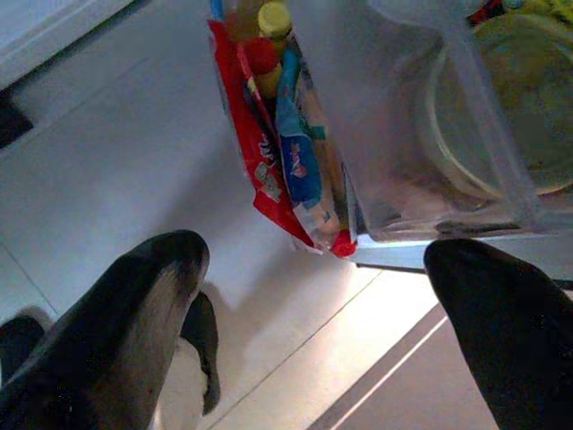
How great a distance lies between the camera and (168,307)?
7.8cm

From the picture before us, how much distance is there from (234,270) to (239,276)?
0.015 meters

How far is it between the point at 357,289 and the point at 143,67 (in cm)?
62.7

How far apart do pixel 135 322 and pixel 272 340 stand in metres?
0.710

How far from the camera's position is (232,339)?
2.374 ft

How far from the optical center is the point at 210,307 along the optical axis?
717 mm

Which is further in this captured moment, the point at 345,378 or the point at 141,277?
the point at 345,378

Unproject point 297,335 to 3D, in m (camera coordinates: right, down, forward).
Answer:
(0.022, 0.254, 0.739)

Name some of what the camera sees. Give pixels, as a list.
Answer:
- red packet [259,151]

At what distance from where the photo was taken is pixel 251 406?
0.719 metres

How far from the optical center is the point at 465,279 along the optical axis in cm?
8.5

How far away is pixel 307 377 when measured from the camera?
0.737m

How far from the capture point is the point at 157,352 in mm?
73

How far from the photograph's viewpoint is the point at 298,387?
0.733 meters

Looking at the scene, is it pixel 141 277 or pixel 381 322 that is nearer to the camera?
pixel 141 277

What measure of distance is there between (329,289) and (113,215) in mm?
455

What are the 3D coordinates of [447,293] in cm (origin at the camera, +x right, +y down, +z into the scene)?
(4.2, 2.1, 9.4)
